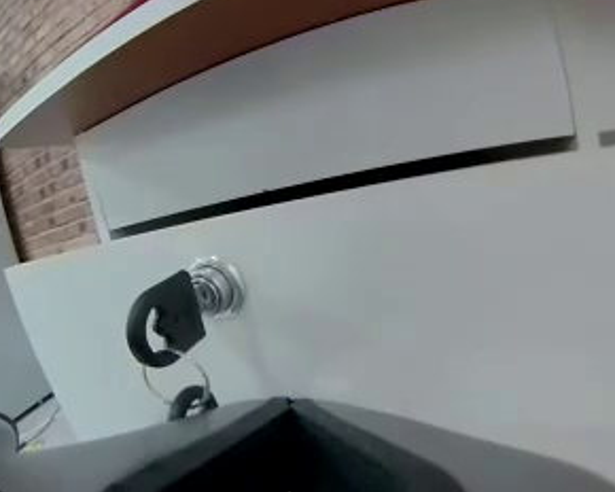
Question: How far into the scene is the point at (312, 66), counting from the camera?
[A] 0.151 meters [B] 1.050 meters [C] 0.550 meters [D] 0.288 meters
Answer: A

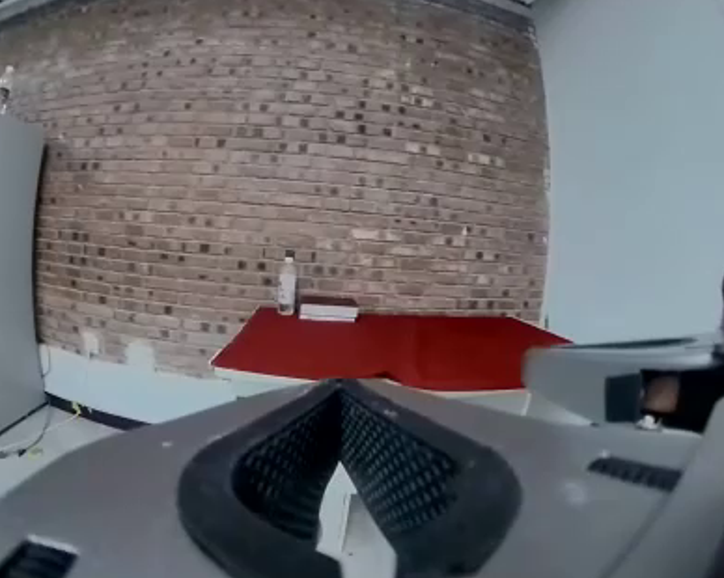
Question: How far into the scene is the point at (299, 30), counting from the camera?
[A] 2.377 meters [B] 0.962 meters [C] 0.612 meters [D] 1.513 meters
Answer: B

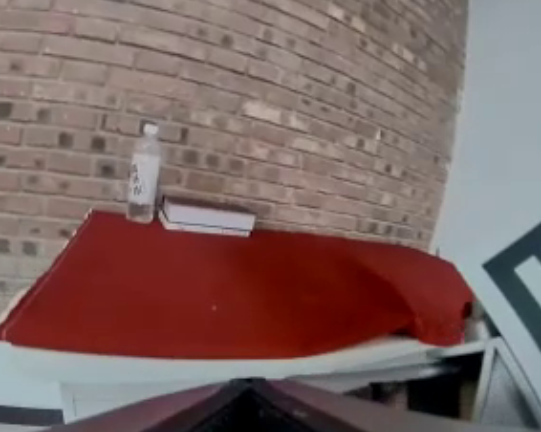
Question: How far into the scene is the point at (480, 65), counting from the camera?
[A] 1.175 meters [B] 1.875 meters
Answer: A

